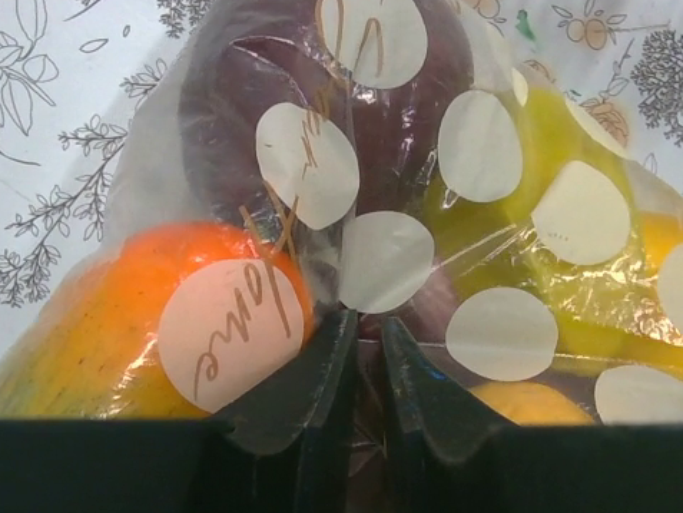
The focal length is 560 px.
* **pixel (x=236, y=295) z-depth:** 11.2 cm
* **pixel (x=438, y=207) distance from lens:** 14.2 cm
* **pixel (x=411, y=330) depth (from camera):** 14.2 cm
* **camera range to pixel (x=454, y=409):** 8.3 cm
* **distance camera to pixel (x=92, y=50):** 18.6 cm
